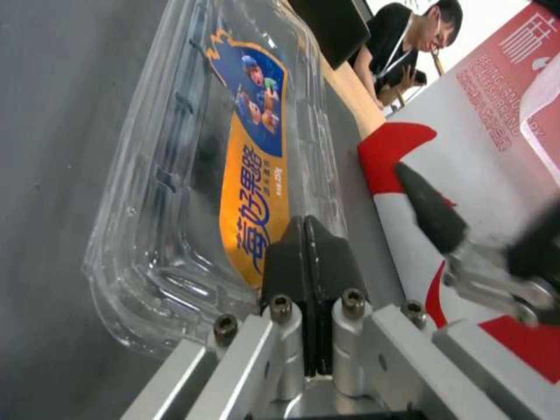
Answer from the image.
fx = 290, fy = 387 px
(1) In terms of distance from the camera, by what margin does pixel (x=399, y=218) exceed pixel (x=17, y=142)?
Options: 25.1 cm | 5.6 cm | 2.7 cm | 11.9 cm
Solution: 25.1 cm
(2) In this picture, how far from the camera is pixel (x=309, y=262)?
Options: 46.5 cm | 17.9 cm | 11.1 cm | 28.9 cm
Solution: 11.1 cm
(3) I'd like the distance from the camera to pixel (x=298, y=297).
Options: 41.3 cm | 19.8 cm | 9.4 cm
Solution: 9.4 cm
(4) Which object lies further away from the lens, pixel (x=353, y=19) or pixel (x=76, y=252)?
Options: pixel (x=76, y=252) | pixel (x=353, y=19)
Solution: pixel (x=353, y=19)
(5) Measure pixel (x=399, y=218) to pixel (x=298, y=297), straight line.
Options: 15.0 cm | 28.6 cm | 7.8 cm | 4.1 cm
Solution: 28.6 cm
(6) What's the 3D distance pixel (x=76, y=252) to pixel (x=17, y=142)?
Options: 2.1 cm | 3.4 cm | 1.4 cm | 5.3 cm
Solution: 3.4 cm
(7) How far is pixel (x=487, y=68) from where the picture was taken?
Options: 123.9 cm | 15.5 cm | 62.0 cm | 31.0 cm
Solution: 31.0 cm
